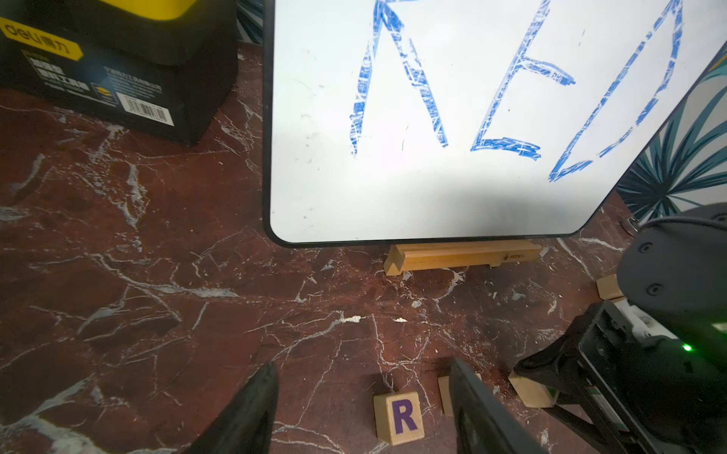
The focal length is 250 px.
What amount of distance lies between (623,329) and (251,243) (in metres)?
0.321

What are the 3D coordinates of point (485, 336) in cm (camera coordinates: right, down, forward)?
(14.2, 12.0, 29.5)

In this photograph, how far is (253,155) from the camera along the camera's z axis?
0.301 m

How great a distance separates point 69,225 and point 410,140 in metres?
0.284

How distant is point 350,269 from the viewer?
27.5 centimetres

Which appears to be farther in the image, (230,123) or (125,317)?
(230,123)

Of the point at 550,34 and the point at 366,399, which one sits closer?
the point at 550,34

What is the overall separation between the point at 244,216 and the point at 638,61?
38.7 cm

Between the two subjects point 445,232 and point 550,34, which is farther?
point 445,232

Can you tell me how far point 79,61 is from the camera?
8.01 inches

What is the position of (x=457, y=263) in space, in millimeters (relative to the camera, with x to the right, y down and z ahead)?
(98, 37, 265)

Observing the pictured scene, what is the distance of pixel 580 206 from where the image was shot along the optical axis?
0.325 m

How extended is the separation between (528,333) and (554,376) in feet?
0.435

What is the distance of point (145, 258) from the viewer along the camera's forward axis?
0.708ft

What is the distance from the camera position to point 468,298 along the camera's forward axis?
0.311 meters

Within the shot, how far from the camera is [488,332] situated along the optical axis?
29.8 cm

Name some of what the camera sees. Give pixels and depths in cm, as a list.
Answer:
- wooden stand [460, 255]: 25.7 cm

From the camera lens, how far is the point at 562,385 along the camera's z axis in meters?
0.195
